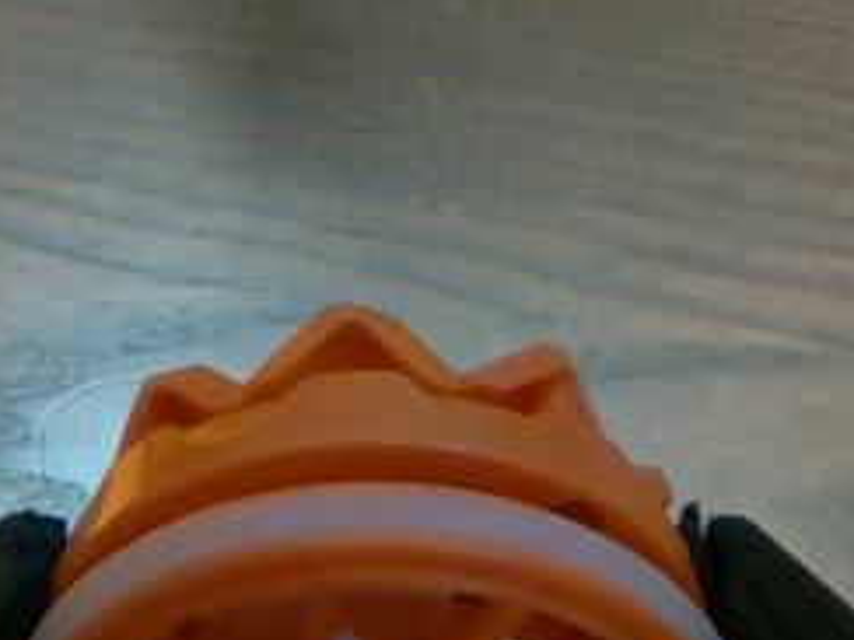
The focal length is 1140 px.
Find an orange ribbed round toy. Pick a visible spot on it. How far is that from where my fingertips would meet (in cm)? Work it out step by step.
Where the fingertips would meet: at (352, 578), depth ≈ 9.5 cm
Orange ribbed round toy: at (372, 617), depth ≈ 7.2 cm
Forward = object depth − fingertip depth = 7.2 − 9.5 = -2.3 cm
Right of the fingertips ≈ 0.1 cm
Down from the fingertips ≈ -0.6 cm
Distance = √(forward² + right² + down²) = √((-2.3)² + 0.1² + (-0.6)²) = 2.4 cm
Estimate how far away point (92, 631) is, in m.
0.072
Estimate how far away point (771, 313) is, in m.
0.251
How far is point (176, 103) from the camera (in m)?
0.237
